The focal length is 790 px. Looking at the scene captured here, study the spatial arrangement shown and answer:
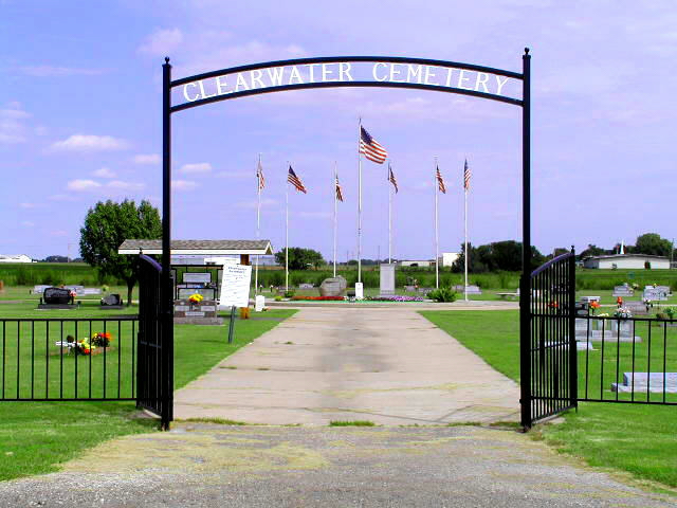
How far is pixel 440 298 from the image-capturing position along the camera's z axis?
154 feet

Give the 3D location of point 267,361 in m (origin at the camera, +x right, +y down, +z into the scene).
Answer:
(-1.46, 2.20, 16.09)

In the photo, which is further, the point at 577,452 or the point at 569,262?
the point at 569,262

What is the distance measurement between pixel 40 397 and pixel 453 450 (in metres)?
6.42

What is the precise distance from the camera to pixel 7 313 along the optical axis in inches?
1283

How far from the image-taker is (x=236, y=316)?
108ft

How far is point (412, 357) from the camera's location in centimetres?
1702

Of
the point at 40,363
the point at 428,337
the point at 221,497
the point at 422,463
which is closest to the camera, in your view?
the point at 221,497

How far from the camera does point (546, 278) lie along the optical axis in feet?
29.9

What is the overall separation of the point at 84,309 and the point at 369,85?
105ft

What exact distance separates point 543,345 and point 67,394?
6843 mm

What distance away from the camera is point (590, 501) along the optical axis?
5.71m

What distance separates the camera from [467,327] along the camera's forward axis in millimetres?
26578

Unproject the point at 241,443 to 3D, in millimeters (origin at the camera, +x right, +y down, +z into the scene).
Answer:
(-951, 1866, 7727)

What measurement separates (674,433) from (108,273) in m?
40.4

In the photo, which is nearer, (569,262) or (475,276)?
(569,262)

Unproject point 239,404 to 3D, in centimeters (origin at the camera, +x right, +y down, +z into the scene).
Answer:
(-133, 202, 1055)

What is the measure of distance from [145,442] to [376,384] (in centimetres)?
565

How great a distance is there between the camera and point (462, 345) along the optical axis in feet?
64.5

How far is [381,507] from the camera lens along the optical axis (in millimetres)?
5523

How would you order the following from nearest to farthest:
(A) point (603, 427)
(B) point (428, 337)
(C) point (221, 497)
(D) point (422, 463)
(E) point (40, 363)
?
(C) point (221, 497) < (D) point (422, 463) < (A) point (603, 427) < (E) point (40, 363) < (B) point (428, 337)

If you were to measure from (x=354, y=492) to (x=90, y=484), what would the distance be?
6.66ft

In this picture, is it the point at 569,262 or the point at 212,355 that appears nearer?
the point at 569,262
